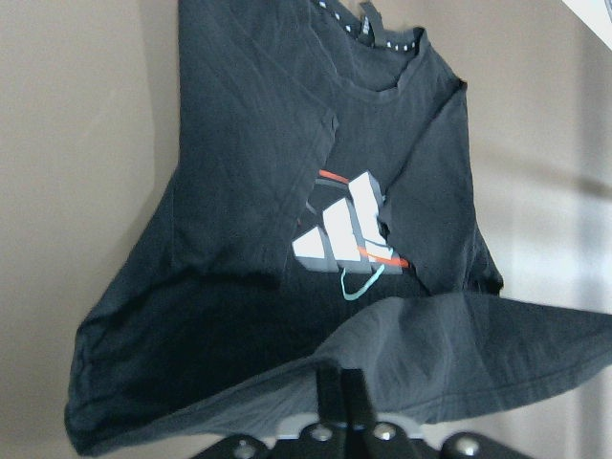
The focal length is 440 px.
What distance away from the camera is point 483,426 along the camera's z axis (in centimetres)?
57.8

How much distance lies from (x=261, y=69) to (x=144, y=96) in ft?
0.364

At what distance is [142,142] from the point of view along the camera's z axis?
1.120 feet

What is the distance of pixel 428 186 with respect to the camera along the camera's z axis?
54.3cm

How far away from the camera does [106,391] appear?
293 mm

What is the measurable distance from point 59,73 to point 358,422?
316mm

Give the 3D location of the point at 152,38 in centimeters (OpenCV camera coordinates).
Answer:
(-12.4, -15.6, 35.9)

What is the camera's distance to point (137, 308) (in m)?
0.316

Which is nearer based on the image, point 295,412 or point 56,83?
point 295,412

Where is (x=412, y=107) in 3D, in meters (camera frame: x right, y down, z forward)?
(0.130, -0.152, 0.544)

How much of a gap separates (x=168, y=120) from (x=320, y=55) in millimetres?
183

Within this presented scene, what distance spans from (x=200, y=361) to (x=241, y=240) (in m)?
0.099

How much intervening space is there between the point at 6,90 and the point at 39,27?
0.054m

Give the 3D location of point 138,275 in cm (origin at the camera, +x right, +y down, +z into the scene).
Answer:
(-12.0, 3.2, 31.9)

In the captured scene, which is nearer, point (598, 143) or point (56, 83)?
point (56, 83)

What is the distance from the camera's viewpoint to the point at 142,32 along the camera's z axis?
354 mm

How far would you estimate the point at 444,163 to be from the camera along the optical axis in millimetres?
566

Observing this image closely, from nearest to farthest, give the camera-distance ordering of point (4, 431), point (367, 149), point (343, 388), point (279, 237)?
1. point (343, 388)
2. point (4, 431)
3. point (279, 237)
4. point (367, 149)

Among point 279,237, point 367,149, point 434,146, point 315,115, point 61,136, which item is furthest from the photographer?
point 434,146

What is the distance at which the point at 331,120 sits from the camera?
450 millimetres

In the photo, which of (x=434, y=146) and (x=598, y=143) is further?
(x=598, y=143)

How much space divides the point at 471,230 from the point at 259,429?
41.3cm

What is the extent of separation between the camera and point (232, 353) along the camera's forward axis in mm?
345
